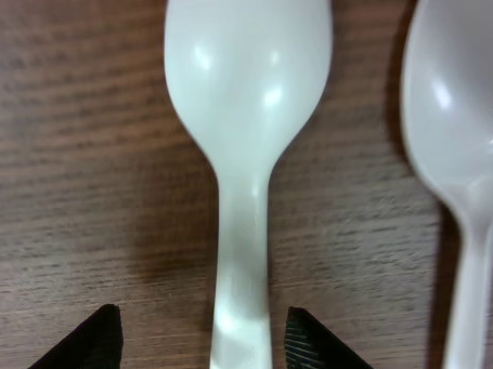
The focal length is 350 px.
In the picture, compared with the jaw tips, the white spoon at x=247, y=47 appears higher.
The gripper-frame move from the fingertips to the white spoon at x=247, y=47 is 0.009 m right, 0.069 m up and 0.007 m forward.
